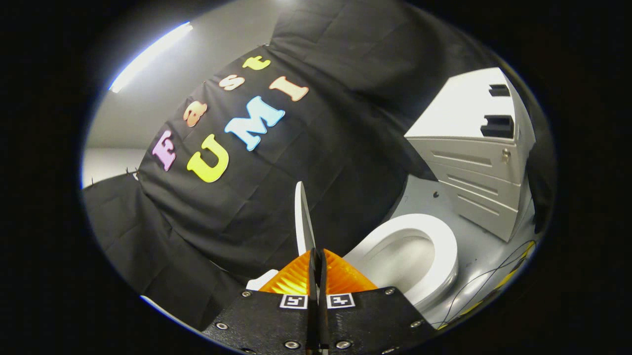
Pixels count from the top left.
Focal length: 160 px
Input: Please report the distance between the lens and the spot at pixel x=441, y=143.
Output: 334 mm
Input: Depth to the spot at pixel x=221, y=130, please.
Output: 866 mm
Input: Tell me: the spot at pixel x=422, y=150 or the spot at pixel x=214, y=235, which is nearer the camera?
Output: The spot at pixel x=422, y=150
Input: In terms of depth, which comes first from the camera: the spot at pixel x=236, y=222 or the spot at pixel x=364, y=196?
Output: The spot at pixel x=236, y=222
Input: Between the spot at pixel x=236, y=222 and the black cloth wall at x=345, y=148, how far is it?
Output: 890 mm
